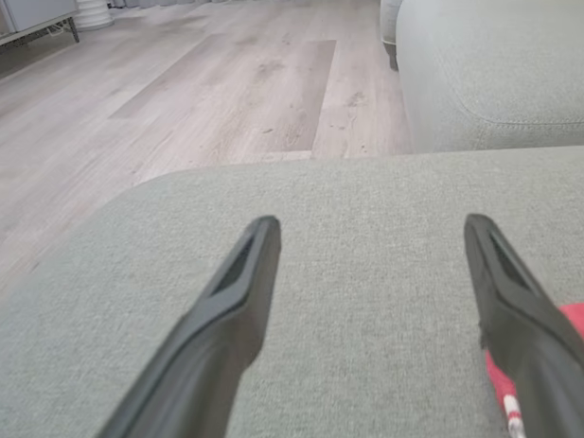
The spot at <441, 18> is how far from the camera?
0.926 metres
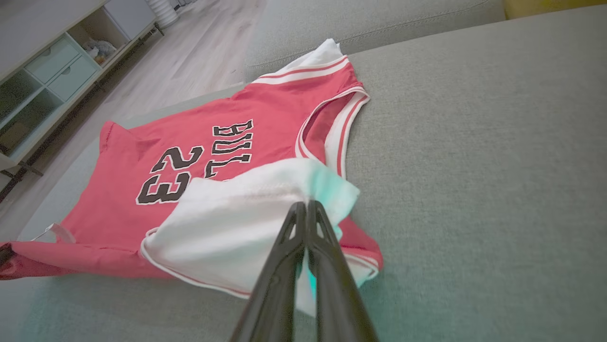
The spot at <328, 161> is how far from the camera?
0.221 metres
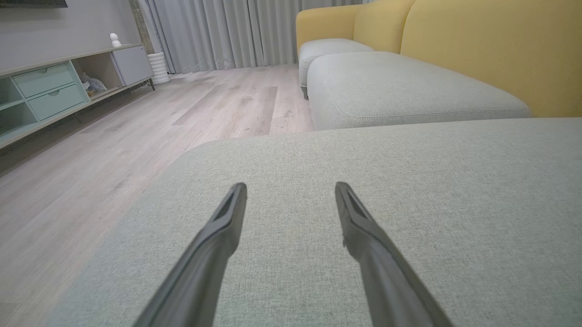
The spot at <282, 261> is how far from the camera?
0.200 metres
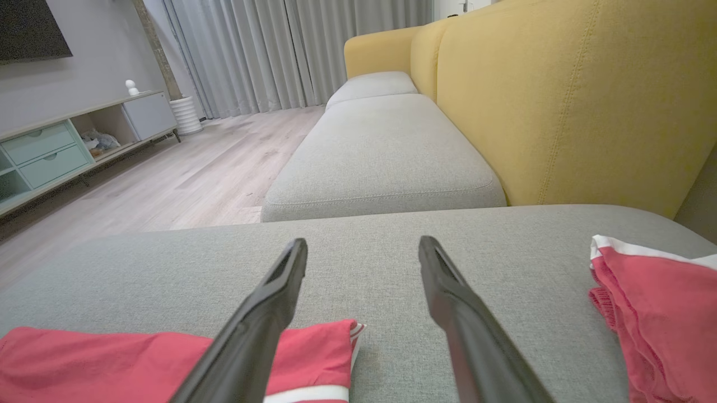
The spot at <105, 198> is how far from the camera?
1.718 metres
